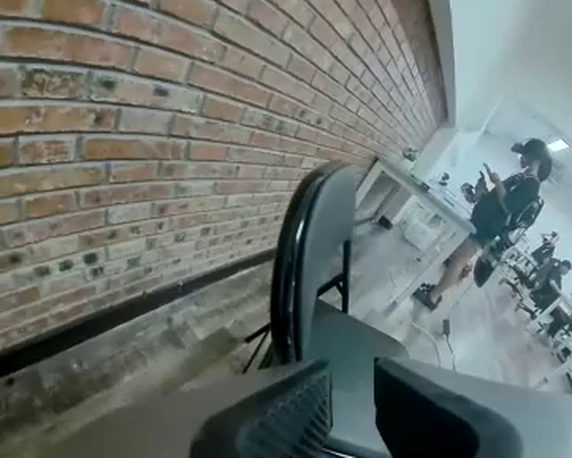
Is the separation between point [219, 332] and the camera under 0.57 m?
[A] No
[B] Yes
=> [A] No
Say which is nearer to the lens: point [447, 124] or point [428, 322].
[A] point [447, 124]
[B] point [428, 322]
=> [B] point [428, 322]
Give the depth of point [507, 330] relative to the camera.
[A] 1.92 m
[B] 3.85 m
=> [A] 1.92 m
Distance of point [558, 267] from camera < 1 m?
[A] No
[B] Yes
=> [A] No
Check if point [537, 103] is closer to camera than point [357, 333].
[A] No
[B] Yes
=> [A] No
